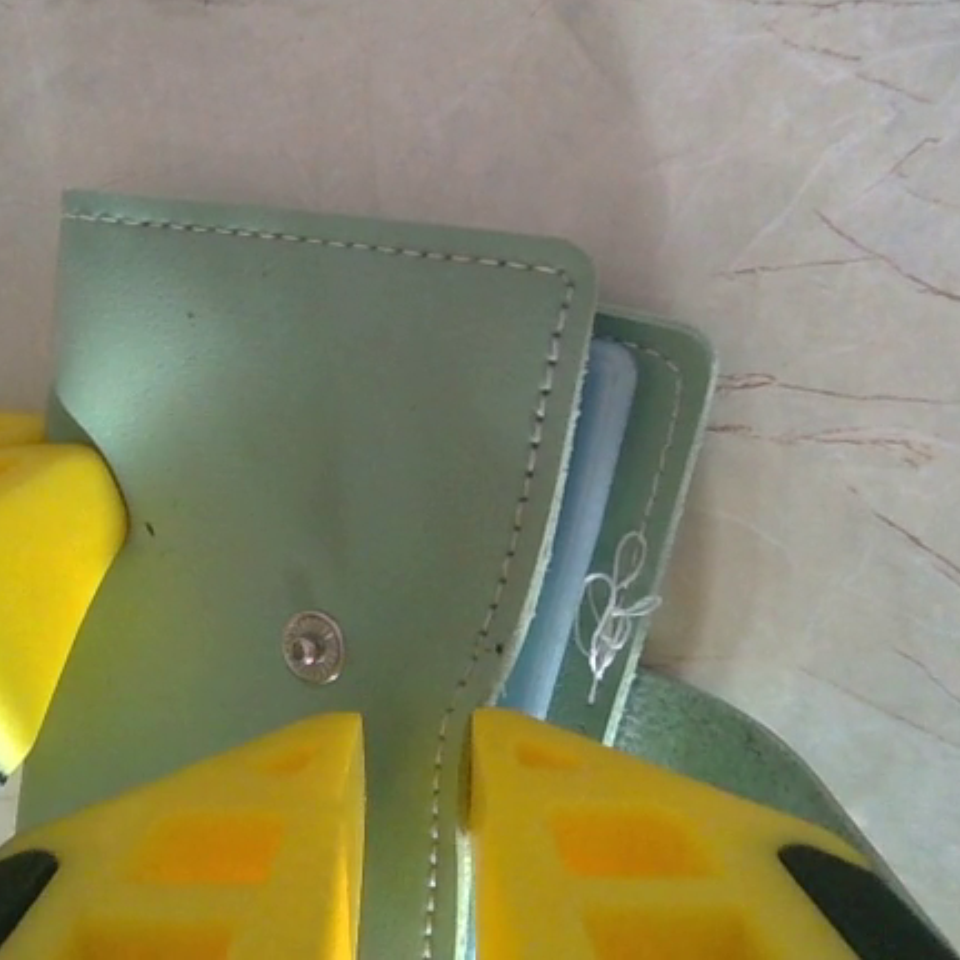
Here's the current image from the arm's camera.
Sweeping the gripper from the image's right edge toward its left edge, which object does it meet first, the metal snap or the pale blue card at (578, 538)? the pale blue card
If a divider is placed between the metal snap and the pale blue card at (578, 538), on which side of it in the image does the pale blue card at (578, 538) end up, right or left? right
